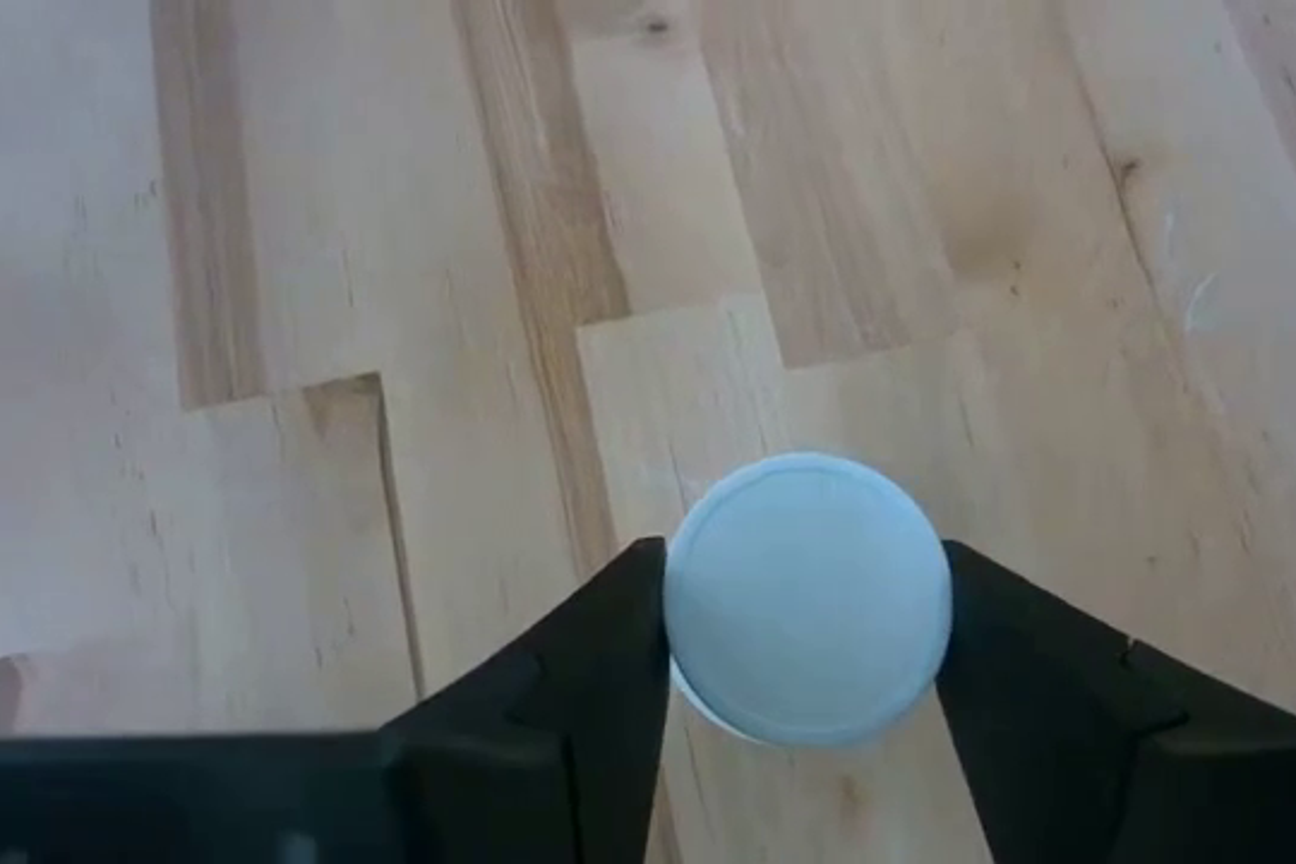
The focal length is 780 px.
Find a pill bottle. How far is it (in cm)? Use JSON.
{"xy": [807, 596], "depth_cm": 9.3}
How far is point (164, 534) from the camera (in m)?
0.163
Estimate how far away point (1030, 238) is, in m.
0.181
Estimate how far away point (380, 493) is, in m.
0.165
